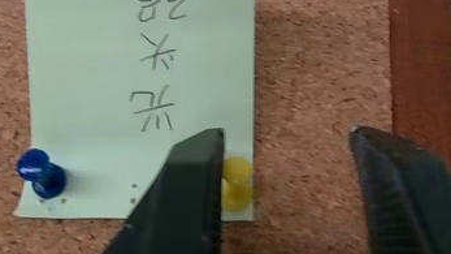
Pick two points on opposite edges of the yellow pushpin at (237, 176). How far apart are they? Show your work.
Physical span ≈ 1.2 cm
Edge pixels: (237, 156), (237, 210)
Span in pixels = 210 − 156 = 54 px
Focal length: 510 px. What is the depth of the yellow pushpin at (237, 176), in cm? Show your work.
Depth = focal length × physical span / span in pixels = 510 × 1.2 / 54 = 11.3 cm
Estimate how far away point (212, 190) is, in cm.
7.7
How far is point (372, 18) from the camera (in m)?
0.146
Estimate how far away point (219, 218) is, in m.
0.083
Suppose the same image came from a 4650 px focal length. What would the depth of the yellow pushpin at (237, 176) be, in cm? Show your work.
Depth = focal length × physical span / span in pixels = 4650 × 1.2 / 54 = 103.3 cm
